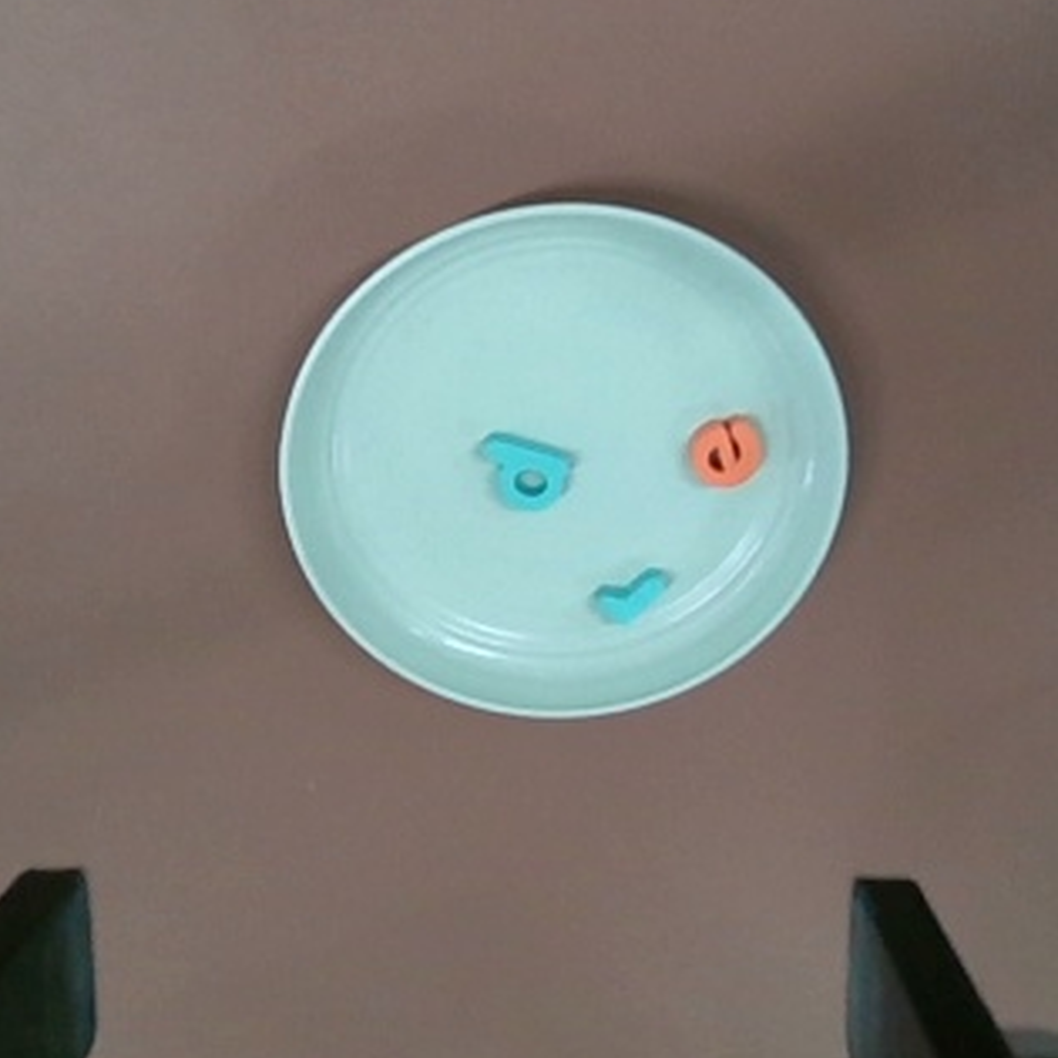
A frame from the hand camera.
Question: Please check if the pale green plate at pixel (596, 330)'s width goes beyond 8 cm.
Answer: yep

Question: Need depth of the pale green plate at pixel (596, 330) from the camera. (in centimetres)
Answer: Looks like 45.4 cm.

